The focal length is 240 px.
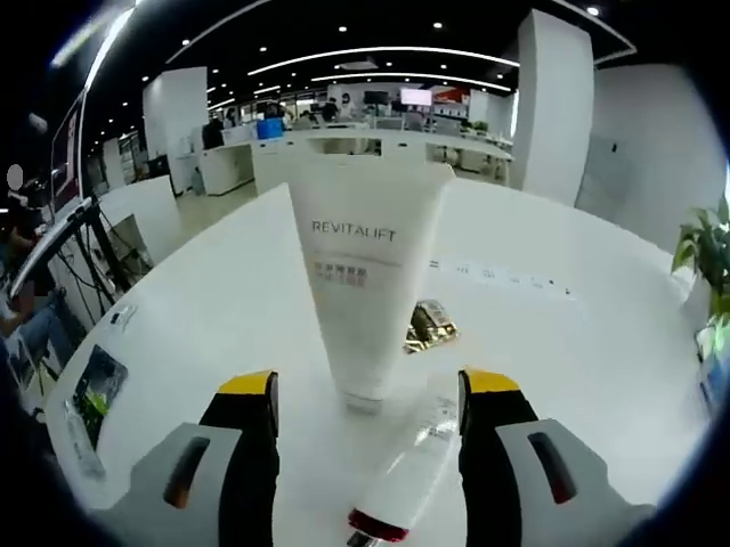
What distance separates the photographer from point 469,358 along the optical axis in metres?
0.209

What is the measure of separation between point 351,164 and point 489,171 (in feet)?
15.988

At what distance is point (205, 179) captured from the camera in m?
2.853

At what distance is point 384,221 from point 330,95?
604.8cm

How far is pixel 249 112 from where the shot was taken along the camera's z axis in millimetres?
3933

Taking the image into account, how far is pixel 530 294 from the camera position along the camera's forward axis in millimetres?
280

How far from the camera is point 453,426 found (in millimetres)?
155

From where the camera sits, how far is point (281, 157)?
7.681ft

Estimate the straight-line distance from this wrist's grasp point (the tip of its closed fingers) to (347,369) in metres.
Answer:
0.023

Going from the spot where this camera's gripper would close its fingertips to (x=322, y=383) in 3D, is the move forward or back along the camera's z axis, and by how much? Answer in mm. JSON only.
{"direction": "forward", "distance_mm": 64}

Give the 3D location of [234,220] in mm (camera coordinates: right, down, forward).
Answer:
(-298, -110, 477)

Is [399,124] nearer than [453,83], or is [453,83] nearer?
[399,124]

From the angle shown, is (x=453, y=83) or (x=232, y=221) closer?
(x=232, y=221)

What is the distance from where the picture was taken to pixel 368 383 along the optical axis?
0.442ft

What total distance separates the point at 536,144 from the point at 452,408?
2.507m

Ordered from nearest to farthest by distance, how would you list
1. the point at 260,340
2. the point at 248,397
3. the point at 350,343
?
1. the point at 248,397
2. the point at 350,343
3. the point at 260,340

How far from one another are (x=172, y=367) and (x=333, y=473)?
199 mm

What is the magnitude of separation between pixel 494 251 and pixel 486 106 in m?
5.659

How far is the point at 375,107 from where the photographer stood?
14.197ft

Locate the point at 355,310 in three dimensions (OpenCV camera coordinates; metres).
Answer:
(-0.005, 0.017, 0.101)

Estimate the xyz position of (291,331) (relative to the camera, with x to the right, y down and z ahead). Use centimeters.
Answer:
(-7.9, 6.5, 24.0)

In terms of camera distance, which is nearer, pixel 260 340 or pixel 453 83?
pixel 260 340

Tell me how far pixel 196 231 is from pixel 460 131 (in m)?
4.504

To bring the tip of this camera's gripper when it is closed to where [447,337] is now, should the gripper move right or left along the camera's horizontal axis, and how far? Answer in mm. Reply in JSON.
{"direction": "right", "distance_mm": 72}

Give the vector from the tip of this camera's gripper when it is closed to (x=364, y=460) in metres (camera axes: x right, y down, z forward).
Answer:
(-0.013, 0.086, 0.009)

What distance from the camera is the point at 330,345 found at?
12.3 centimetres

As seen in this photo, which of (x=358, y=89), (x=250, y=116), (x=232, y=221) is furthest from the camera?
(x=358, y=89)
